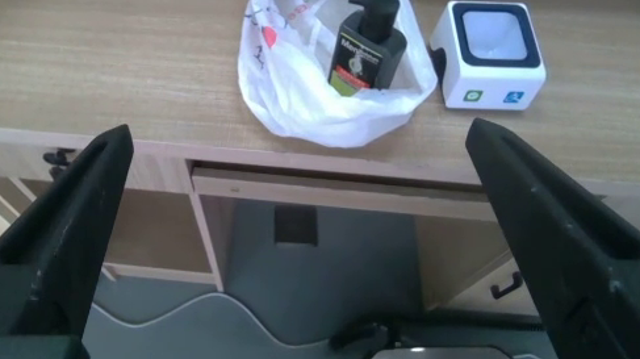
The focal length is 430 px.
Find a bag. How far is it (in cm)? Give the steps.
Location: (289, 29)
Edge pixels: (238, 57), (409, 0)
Apparent span = √((409 - 238)² + (57 - 0)²) = 180 px
Physical span ≈ 19.6 cm
Distance = focal length · physical span / apparent span = 430 · 19.6 / 180 = 46.8 cm
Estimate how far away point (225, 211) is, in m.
0.932
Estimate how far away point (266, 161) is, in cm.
46.5
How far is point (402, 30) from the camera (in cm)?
45.6
